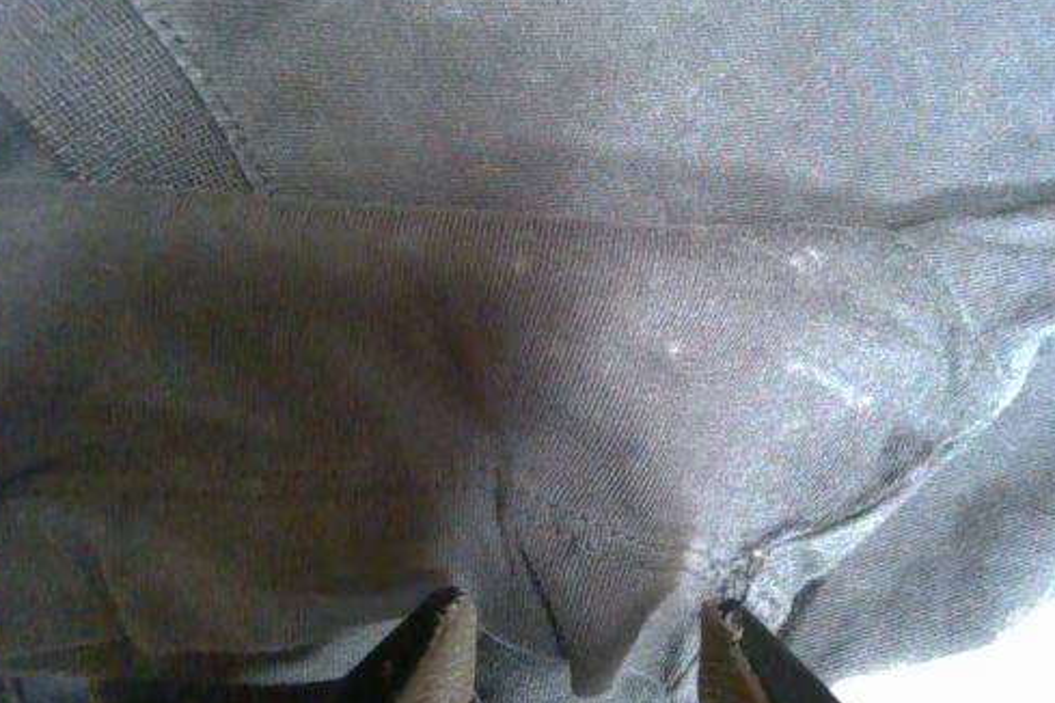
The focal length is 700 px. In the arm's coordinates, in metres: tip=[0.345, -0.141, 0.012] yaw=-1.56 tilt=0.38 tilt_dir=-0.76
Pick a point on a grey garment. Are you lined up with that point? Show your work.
Grey garment: pixel (275, 410)
Spot straight below the gripper: (575, 605)
Gap right in the image ≈ -0.039 m
Gap up in the image ≈ 0.029 m
Image right, in the arm's axes = (cos(yaw), sin(yaw)) = (cos(-1.56), sin(-1.56)) = (0.011, -1.000)
Image up, in the arm's axes = (-sin(yaw), cos(yaw)) = (1.000, 0.011)
Move = gap right * image right + gap up * image up = -0.039 * (0.011, -1.000) + 0.029 * (1.000, 0.011) = (0.029, 0.039) m
New position = tip + move = (0.345, -0.141) + (0.029, 0.039) = (0.374, -0.102) m
Length of the move = sqrt(0.029^2 + 0.039^2) = 0.049 m
Lined up (within 0.02 m)? 0.049 >= 0.02, so no
